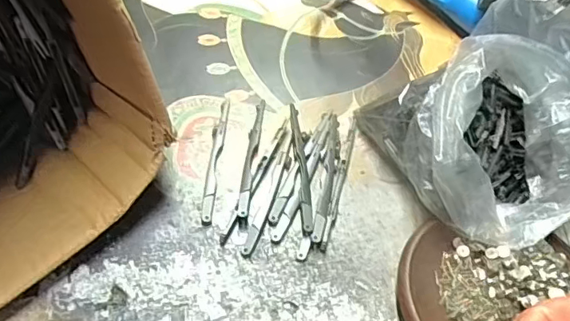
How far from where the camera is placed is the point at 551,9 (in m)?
0.317

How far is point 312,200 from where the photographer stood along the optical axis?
0.335m

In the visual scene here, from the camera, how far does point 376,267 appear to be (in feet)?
1.038

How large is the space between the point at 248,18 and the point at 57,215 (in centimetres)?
22.6

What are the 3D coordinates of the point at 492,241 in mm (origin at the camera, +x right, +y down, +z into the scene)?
(121, 47, 299)

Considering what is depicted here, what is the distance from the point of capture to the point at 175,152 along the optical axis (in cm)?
35.8

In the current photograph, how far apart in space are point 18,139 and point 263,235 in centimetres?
16.7

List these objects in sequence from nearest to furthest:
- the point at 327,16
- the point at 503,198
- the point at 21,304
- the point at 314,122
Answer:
the point at 21,304
the point at 503,198
the point at 314,122
the point at 327,16

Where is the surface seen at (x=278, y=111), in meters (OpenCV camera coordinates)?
(-0.005, -0.036, 0.379)

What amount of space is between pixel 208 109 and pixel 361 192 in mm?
126

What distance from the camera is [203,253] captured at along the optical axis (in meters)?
0.316

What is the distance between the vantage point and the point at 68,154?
0.336 metres

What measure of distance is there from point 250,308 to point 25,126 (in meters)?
0.183

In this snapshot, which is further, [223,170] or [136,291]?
[223,170]

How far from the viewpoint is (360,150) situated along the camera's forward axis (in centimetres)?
36.6

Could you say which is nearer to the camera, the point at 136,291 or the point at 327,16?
the point at 136,291

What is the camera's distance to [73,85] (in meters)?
0.331

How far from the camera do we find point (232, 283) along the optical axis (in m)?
0.307

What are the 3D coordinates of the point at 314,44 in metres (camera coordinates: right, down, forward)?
(0.025, -0.095, 0.423)

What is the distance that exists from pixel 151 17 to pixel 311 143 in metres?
0.181

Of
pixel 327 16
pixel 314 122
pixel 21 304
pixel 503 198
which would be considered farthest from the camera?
pixel 327 16

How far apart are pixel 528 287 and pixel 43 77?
0.318 meters
